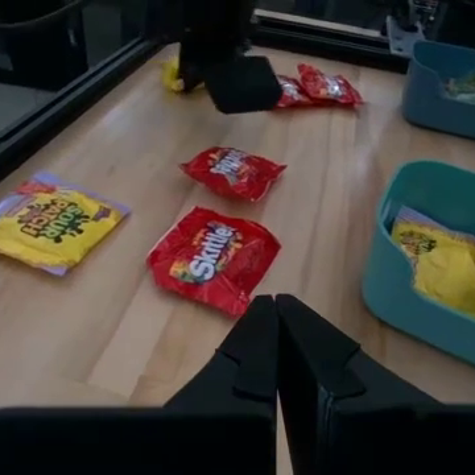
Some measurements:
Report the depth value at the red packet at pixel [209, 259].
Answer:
Around 0.25 meters.
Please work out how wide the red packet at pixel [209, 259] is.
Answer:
Around 0.07 meters.
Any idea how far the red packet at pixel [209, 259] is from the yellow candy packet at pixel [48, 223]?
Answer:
Around 0.10 meters.
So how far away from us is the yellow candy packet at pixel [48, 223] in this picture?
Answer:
Around 0.26 meters.
